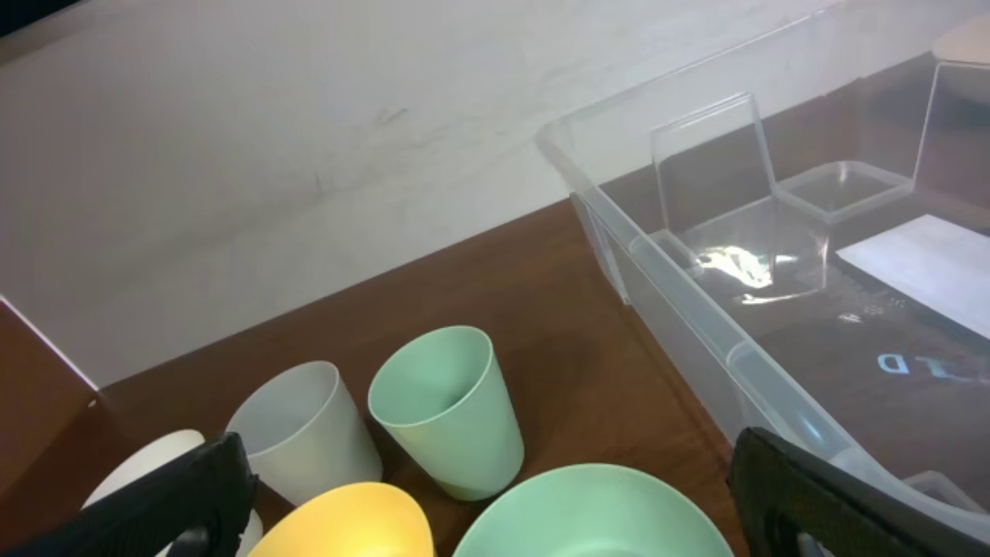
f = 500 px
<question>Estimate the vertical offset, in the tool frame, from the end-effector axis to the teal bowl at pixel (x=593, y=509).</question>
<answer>Down 0.134 metres.</answer>
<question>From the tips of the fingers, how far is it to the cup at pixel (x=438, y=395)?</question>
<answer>0.240 metres.</answer>
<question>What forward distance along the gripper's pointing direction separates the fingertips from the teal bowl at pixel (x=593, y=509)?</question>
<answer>0.098 metres.</answer>
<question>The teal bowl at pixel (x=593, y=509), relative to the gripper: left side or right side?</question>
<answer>Right.</answer>
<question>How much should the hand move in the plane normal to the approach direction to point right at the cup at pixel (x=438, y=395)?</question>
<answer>Left 0.037 metres and down 0.140 metres.</answer>
